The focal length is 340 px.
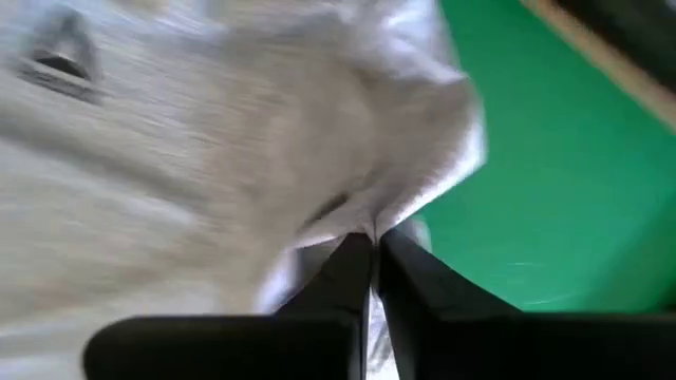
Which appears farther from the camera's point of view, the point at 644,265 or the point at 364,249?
the point at 644,265

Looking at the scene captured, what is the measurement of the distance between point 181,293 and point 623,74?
0.234m

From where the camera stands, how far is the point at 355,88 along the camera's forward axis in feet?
0.468

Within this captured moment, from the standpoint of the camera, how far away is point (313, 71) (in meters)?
0.144

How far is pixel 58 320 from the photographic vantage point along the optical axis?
0.158m

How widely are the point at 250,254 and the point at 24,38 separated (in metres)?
0.134

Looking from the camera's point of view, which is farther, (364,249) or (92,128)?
(92,128)

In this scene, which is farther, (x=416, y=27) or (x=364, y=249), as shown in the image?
(x=416, y=27)

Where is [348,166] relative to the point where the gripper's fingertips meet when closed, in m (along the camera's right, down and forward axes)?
(-0.005, -0.029, 0.035)

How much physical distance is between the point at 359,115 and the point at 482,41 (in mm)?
72

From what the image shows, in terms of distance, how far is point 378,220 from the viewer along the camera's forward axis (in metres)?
0.109

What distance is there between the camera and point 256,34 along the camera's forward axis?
140 millimetres

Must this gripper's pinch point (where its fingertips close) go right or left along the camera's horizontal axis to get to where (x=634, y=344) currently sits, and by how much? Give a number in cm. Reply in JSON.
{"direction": "right", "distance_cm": 2.0}

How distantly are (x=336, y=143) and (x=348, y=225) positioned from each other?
4.2 centimetres

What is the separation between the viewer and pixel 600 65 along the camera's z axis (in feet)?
0.528

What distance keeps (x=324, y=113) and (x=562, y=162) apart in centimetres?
12.1

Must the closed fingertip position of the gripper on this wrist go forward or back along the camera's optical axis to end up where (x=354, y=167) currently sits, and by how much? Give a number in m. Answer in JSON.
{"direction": "forward", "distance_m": 0.034}

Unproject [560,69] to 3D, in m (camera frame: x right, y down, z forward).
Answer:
(0.108, -0.058, 0.162)

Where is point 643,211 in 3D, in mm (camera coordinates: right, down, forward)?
(157, 11, 172)

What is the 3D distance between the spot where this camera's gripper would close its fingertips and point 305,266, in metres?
0.045

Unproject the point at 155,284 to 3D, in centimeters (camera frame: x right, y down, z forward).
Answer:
(-8.4, 4.4, 15.8)

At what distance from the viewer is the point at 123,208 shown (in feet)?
0.507

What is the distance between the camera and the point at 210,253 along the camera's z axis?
0.510 ft

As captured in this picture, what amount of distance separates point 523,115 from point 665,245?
103 mm

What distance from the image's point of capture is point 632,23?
0.492 feet
